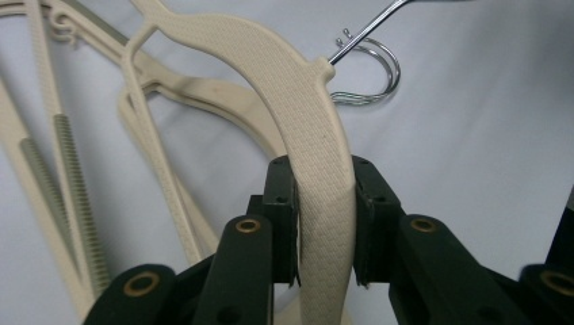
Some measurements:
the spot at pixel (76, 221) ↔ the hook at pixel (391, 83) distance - 19.0 cm
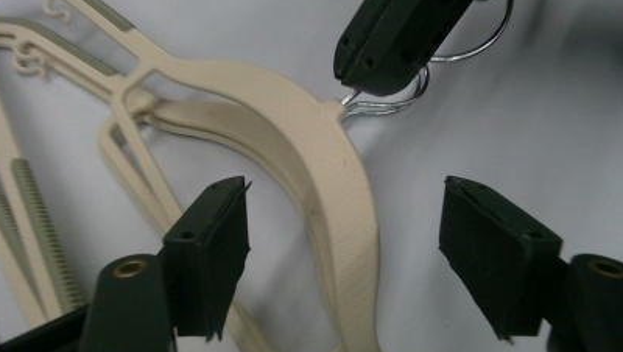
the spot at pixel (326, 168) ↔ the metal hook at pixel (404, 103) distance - 7.9 cm
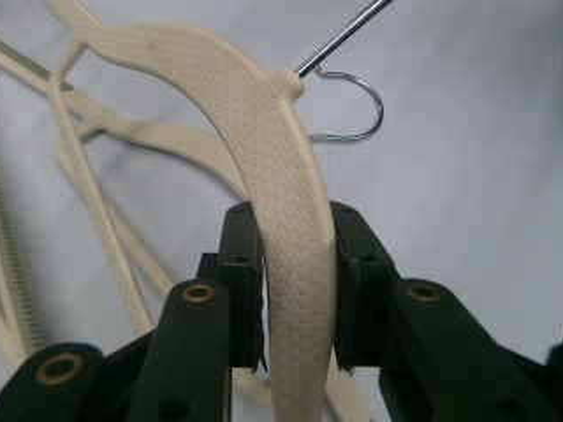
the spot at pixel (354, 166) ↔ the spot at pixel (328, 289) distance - 11.6 cm
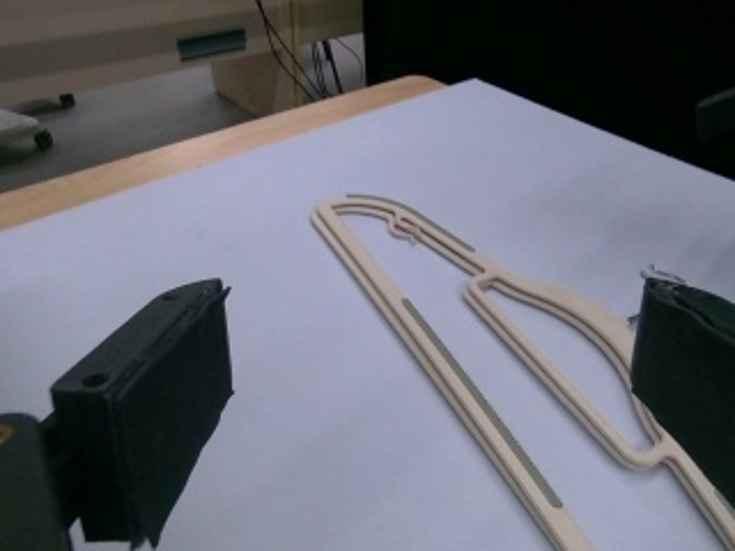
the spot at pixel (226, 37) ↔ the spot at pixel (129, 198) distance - 124.6 cm
